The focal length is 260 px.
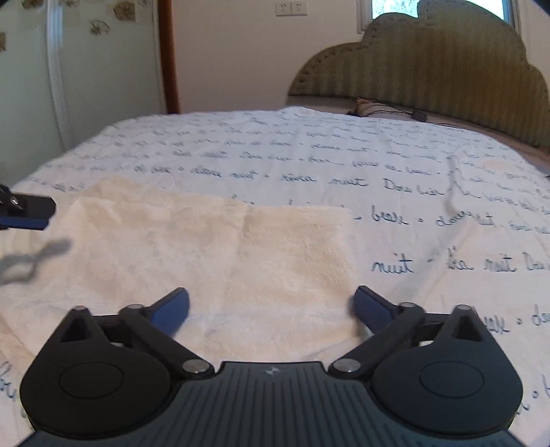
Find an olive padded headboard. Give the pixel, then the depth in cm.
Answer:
[430,69], 100.8 cm

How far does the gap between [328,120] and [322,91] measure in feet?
2.807

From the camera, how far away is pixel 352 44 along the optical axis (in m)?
1.056

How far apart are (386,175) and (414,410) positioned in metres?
0.316

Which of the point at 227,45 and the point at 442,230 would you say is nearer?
the point at 442,230

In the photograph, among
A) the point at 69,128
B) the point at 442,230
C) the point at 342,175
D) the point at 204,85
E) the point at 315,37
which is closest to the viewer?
the point at 442,230

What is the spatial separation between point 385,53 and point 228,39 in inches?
34.81

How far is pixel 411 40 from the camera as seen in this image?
0.943 meters

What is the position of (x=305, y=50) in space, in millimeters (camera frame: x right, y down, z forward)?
(167, -1000, 1152)

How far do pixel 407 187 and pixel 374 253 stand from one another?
14.2 cm

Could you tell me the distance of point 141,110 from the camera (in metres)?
1.222

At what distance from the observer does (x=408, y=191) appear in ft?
0.915

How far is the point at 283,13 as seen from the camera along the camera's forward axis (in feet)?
3.410

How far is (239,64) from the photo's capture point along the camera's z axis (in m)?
1.262

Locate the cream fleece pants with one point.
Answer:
(220, 248)

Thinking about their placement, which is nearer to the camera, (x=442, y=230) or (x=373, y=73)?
(x=442, y=230)

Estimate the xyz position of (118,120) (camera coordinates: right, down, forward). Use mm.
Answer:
(-797, -572, 1051)

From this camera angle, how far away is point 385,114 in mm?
1005

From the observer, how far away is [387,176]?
12.15 inches
